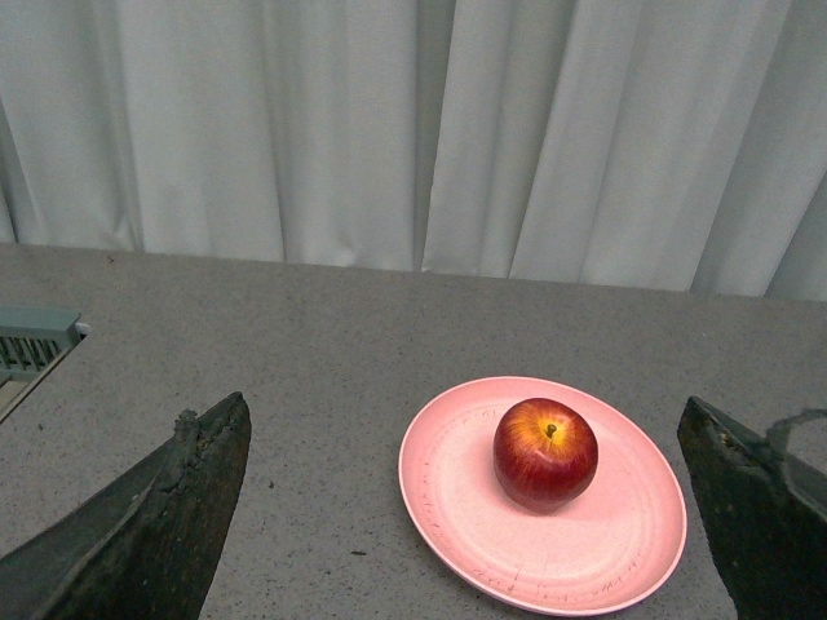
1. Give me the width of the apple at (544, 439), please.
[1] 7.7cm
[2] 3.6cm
[1] 7.7cm
